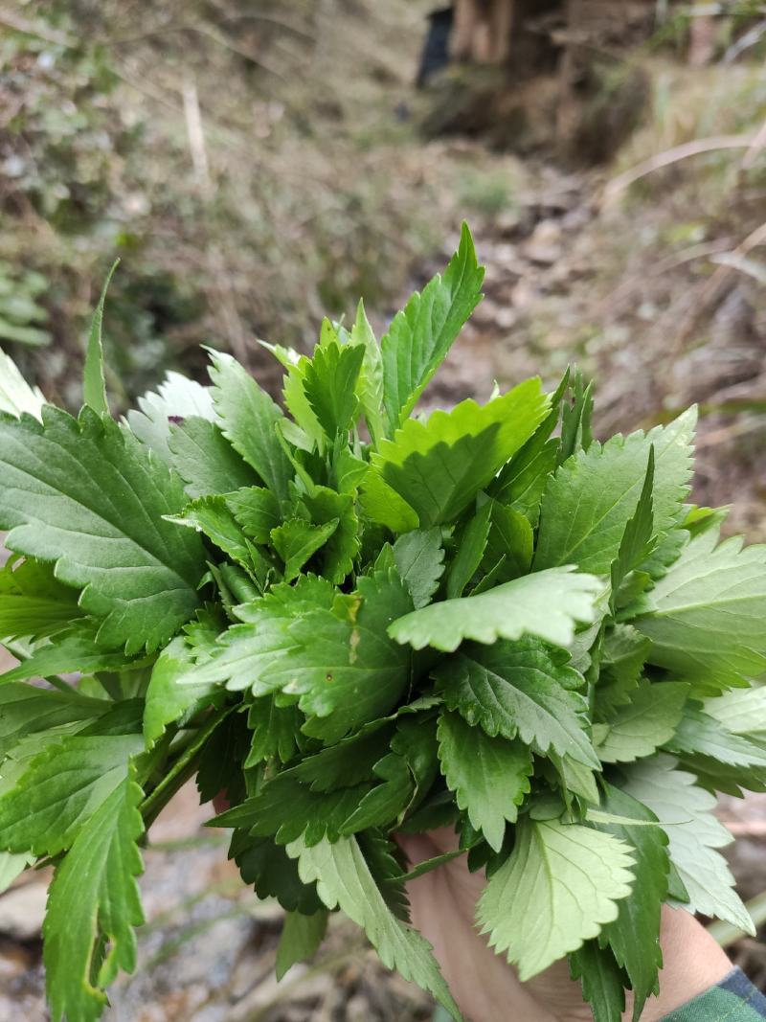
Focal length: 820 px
- Next, the distance between the serrated green leaf seen at (644, 899) and the green stem seen at (181, 769). Use centimetres.
- About 13.0 cm
- How far back from the lens is the spot at pixel (92, 794) (centimetres)?
- About 21.7 cm
- Looking at this photo, is the spot at pixel (266, 456) or the spot at pixel (282, 642) farther from where the picture was taken?
- The spot at pixel (266, 456)
- What's the camera depth reading for the serrated green leaf seen at (644, 899) (centimetres)?
- About 22.0 cm
- Find the distance between the green stem seen at (181, 769) and the camera. Use centimetres.
- About 22.8 cm
- From this vantage point, how far off is the spot at pixel (57, 699) (centimetres)?
- About 24.0 cm
